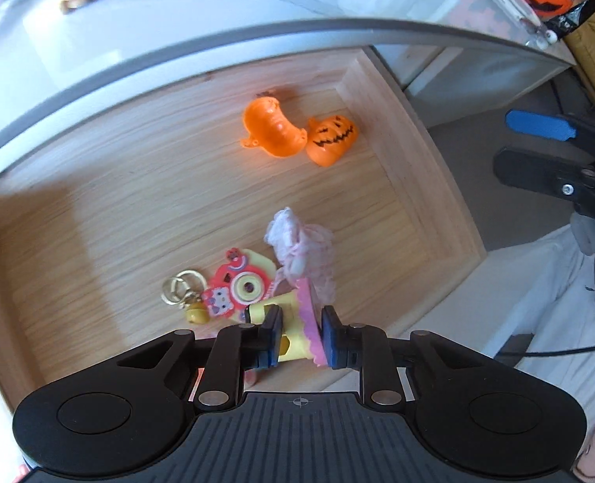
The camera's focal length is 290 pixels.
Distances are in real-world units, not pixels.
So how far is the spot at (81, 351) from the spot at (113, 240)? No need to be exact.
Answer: About 10 centimetres.
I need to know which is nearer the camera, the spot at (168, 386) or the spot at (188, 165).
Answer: The spot at (168, 386).
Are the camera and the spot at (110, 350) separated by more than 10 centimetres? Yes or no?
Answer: Yes.
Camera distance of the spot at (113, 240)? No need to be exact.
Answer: About 21 centimetres.
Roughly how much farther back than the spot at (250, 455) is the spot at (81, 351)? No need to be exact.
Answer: About 14 centimetres.
